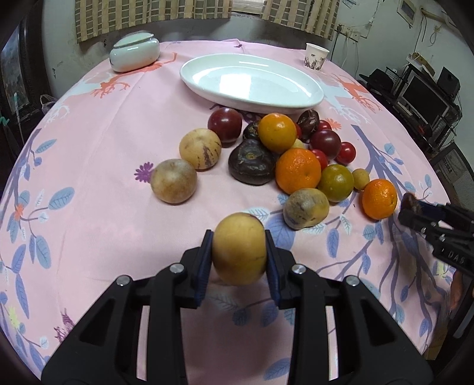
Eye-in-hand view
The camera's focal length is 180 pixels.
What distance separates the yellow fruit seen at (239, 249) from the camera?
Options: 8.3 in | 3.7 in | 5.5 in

3.7 in

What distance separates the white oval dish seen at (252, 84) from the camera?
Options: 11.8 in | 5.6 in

11.8 in

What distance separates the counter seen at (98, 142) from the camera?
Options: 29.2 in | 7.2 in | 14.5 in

7.2 in

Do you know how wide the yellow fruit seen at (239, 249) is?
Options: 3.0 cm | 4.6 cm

3.0 cm

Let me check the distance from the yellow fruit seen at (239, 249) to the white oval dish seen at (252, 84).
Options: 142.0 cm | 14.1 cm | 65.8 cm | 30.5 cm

30.5 cm

